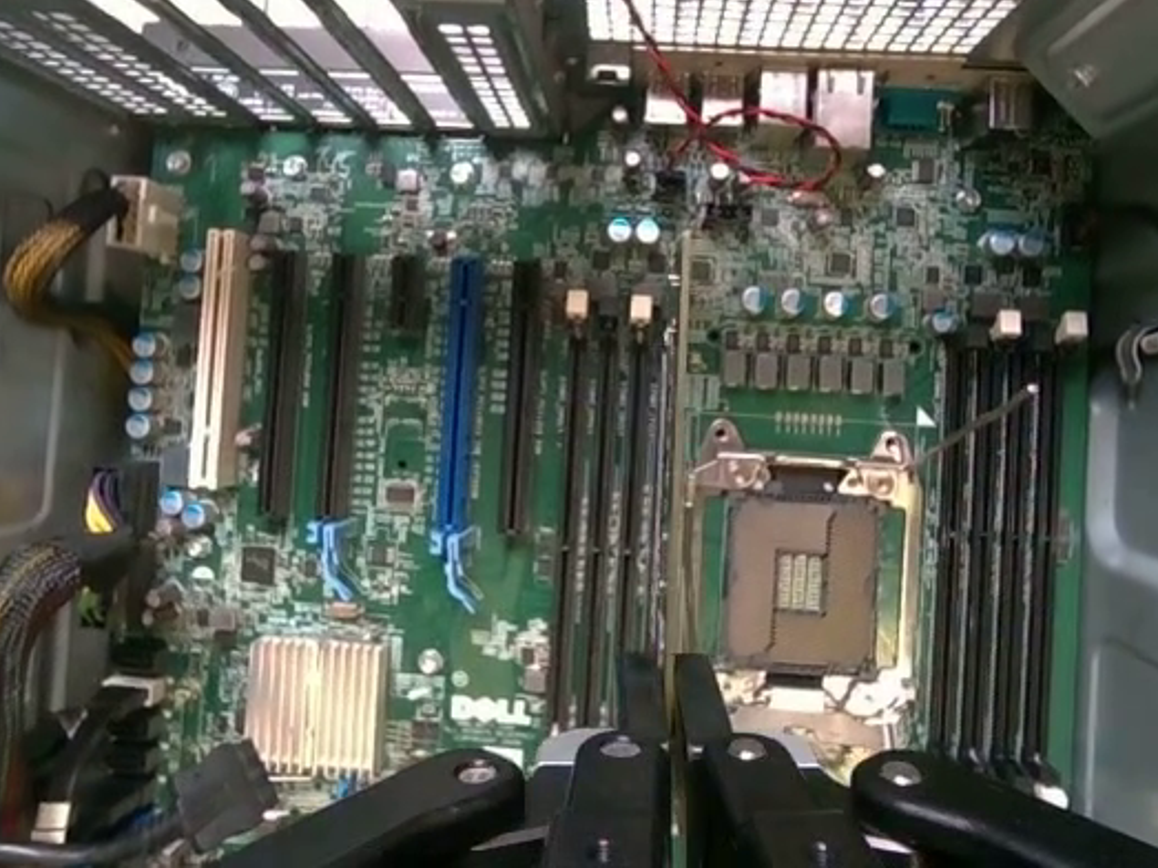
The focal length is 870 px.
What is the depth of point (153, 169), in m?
0.304
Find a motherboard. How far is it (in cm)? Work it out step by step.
Pixel: (499, 419)
Opposite edges: (162, 470), (1084, 426)
Apparent span = sqrt((1084 - 162)^2 + (470 - 426)^2) = 923 px
Actual span: about 31.0 cm
Distance from the camera = focal length * actual span / apparent span = 870 * 31.0 / 923 = 29.2 cm
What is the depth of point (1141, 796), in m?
0.246
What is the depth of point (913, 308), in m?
0.290
